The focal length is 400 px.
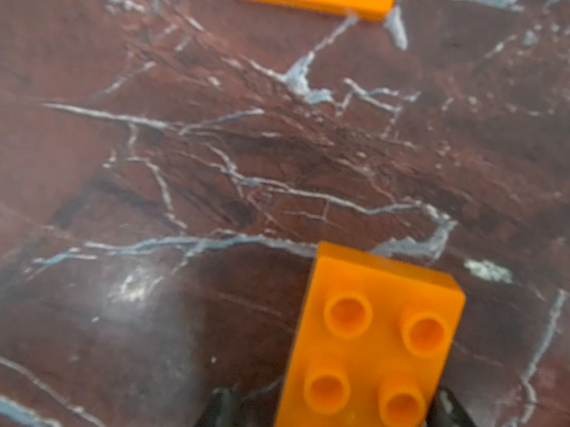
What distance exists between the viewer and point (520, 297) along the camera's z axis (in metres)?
0.091

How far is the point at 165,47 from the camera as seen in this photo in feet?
0.276

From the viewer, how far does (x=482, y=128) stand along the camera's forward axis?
8.2 centimetres

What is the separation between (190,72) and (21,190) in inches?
1.73

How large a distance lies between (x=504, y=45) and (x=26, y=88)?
0.100m

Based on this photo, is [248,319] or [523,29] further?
[248,319]

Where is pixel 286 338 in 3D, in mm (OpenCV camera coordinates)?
(1, 27, 98)

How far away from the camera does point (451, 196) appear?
0.087m

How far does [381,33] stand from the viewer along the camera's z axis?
79 millimetres

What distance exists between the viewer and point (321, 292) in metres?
0.084

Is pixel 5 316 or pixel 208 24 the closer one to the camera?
pixel 208 24

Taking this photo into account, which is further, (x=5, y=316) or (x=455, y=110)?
(x=5, y=316)

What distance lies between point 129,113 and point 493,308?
91 mm

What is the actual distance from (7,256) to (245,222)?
53mm

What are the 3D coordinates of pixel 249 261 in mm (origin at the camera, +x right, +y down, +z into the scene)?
(-7, 10, 94)

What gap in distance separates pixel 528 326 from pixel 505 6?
0.068m

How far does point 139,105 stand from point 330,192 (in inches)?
1.72

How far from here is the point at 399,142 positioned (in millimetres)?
85

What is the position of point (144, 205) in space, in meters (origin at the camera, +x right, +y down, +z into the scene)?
(-0.030, -0.002, 0.093)

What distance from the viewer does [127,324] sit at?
10.1 cm

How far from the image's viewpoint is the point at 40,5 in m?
0.084
